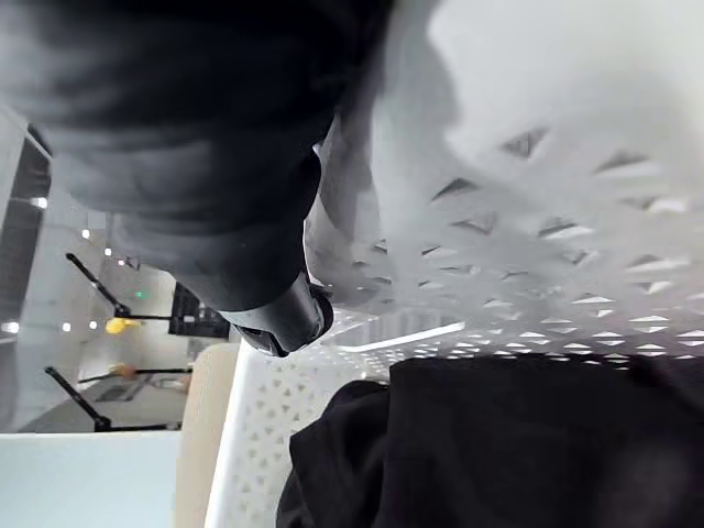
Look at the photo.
Question: Which sits closer to the camera, the wall @ (x=550, y=220) or the black garment @ (x=494, y=451), in this frame?
Answer: the wall

Question: what is distance between the point at (x=658, y=439) and the black garment @ (x=494, y=451)
Roughly is fine. Say it as you would aloud.
Answer: four centimetres

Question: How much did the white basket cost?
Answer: The photo doesn't show what the basket cost, so I can't tell.

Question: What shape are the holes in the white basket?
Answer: The holes in the basket are triangular.

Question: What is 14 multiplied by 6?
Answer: It is 84.

Question: Between the point at (x=278, y=463) and the point at (x=576, y=233), which is at greater depth?
Answer: the point at (x=278, y=463)

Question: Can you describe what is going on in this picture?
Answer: A close-up, tilted view shows a white perforated plastic basket with dark fabric inside it. A black gripper part and more dark material reach in from the top. Off to the left is a bright room with small lights and some black equipment.

